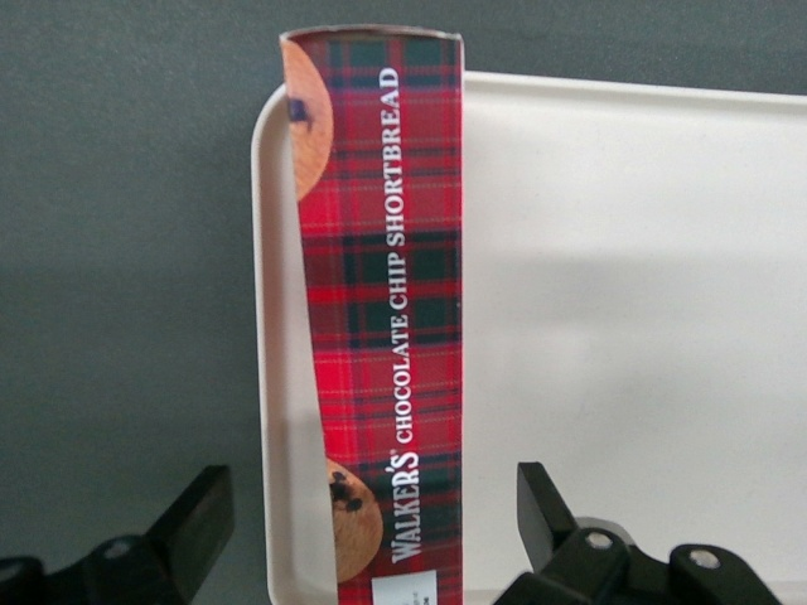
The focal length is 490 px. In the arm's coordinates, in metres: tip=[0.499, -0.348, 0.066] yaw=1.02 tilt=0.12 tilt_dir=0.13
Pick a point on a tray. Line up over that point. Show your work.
Tray: at (634, 261)
Where the gripper would land: (370, 465)
Offset right in the image ≈ 0.118 m
Offset up in the image ≈ 0.057 m
Image right, in the arm's axes = (cos(yaw), sin(yaw)) = (cos(1.02), sin(1.02)) = (0.523, 0.852)
Image up, in the arm's axes = (-sin(yaw), cos(yaw)) = (-0.852, 0.523)
Move = offset right × image right + offset up × image up = 0.118 × (0.523, 0.852) + 0.057 × (-0.852, 0.523) = (0.013, 0.130) m
New position = tip + move = (0.499, -0.348) + (0.013, 0.130) = (0.512, -0.218) m
Length of the move = √(0.013² + 0.130²) = 0.131 m
Lined up already (within 0.02 m)? 0.131 ≥ 0.02, so no
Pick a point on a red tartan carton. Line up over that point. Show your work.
Red tartan carton: at (373, 91)
Where the gripper would land: (370, 465)
Offset right in the image ≈ 0.004 m
Offset up in the image ≈ 0.113 m
Image right, in the arm's axes = (cos(yaw), sin(yaw)) = (cos(1.02), sin(1.02)) = (0.523, 0.852)
Image up, in the arm's axes = (-sin(yaw), cos(yaw)) = (-0.852, 0.523)
Move = offset right × image right + offset up × image up = 0.004 × (0.523, 0.852) + 0.113 × (-0.852, 0.523) = (-0.094, 0.063) m
New position = tip + move = (0.499, -0.348) + (-0.094, 0.063) = (0.405, -0.285) m
Length of the move = √((-0.094)² + 0.063²) = 0.113 m
Lined up already (within 0.02 m)? 0.113 ≥ 0.02, so no
